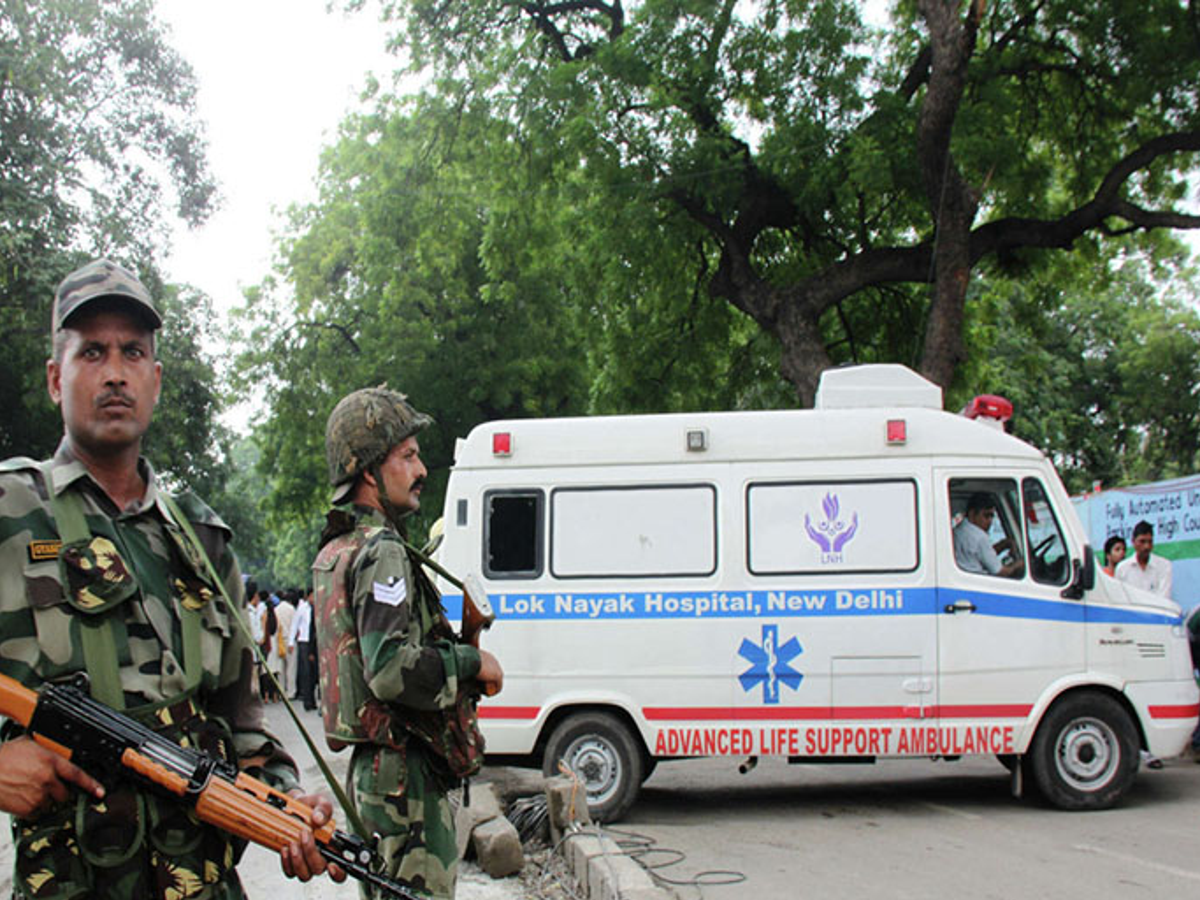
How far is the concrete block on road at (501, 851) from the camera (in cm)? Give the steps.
Edge pixels: (498, 815), (498, 878)
Actual size ≈ 34.7 cm
Apparent size = 878 - 815 = 63 px
Focal length ≈ 1160 px
Distance = focal length × actual size / apparent size = 1160 × 34.7 / 63 = 638.9 cm
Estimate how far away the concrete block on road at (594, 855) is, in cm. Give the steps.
Edge pixels: (563, 854), (626, 855)
Actual size ≈ 33.6 cm
Apparent size = √((626 - 563)² + (855 - 854)²) = 63 px
Distance = focal length × actual size / apparent size = 1160 × 33.6 / 63 = 618.7 cm
